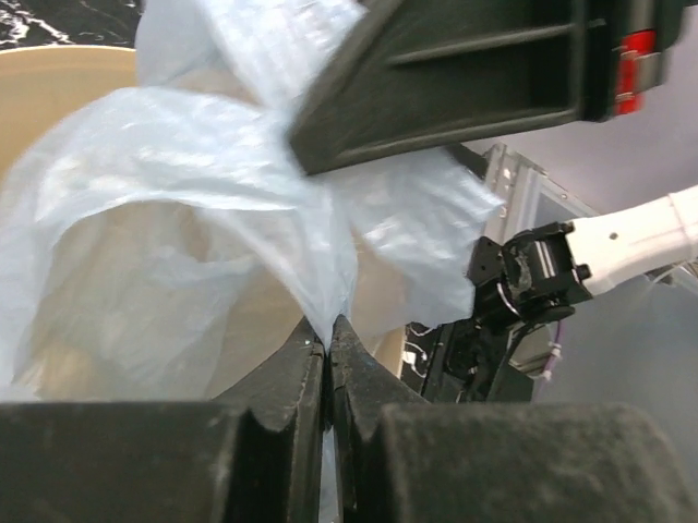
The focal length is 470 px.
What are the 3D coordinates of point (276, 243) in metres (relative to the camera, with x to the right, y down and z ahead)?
(-0.019, -0.005, 0.121)

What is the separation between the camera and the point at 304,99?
0.405 ft

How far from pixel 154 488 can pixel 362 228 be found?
11.0 centimetres

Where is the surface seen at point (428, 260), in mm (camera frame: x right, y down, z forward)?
(23, 0, 140)

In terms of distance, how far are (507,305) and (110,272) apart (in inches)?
16.99

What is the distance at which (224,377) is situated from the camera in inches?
6.07

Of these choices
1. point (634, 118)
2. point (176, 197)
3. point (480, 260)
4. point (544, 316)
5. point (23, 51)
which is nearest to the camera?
point (176, 197)

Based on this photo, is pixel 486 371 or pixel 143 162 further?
pixel 486 371

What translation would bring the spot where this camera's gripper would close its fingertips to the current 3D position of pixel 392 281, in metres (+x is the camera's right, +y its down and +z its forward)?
(0.021, -0.013, 0.002)

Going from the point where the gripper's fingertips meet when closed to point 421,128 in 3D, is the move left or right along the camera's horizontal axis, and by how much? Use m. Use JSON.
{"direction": "right", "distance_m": 0.027}

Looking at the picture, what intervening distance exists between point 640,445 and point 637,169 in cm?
77.0

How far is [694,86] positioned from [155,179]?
67.3 cm

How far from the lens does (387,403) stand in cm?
7.8

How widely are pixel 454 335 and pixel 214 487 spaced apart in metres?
0.517

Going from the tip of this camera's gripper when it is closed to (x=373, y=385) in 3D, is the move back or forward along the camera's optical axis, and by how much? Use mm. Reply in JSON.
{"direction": "back", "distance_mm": 62}

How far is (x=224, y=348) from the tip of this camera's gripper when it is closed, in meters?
0.034

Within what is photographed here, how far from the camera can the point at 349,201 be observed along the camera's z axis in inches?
5.26

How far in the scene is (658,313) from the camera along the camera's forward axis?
70.7 cm

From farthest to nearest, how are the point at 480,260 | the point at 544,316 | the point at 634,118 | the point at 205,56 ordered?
the point at 634,118 > the point at 480,260 > the point at 544,316 > the point at 205,56

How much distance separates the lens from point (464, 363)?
518 millimetres

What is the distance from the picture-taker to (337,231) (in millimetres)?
127

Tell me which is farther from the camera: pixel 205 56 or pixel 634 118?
pixel 634 118

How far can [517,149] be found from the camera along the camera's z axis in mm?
730

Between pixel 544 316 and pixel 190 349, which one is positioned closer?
pixel 190 349

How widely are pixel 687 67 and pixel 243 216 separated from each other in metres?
0.649

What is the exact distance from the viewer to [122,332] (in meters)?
0.148

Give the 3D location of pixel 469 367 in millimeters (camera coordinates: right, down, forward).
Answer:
(132, 116, 519)
